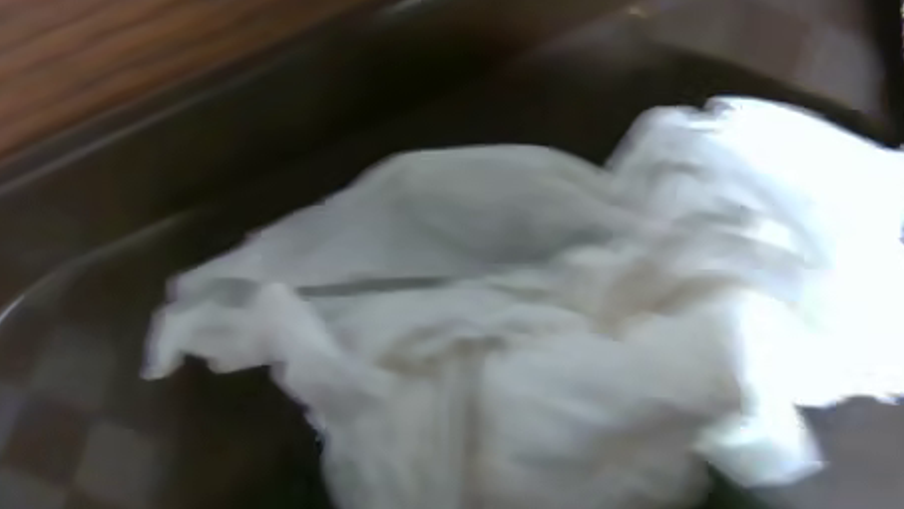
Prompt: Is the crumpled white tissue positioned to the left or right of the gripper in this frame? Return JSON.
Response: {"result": "right"}

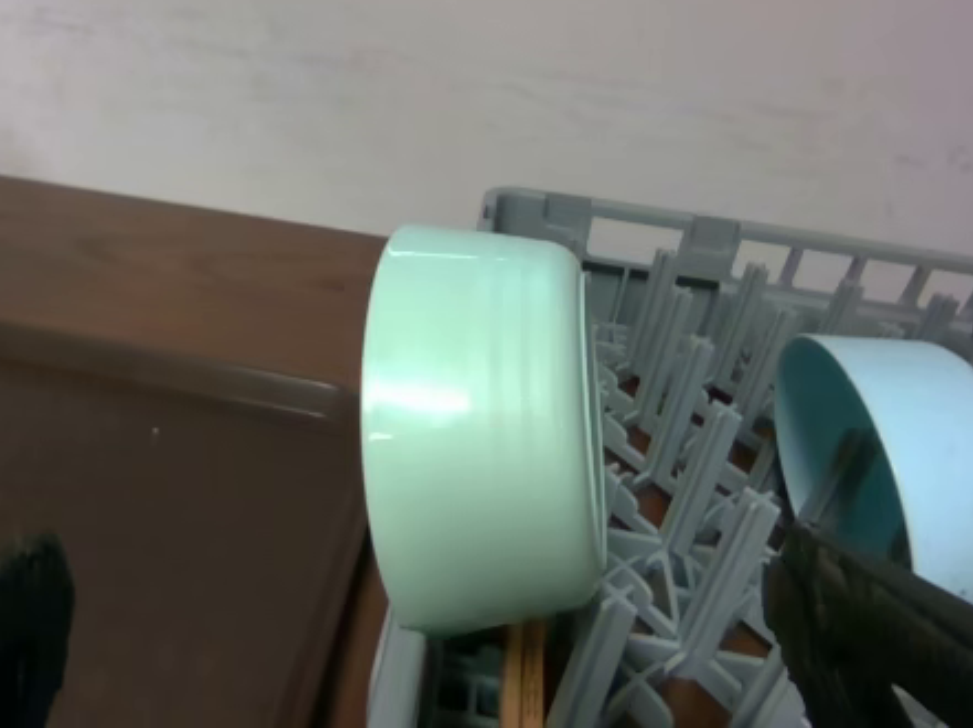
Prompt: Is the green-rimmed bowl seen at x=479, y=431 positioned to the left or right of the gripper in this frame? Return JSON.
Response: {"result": "right"}

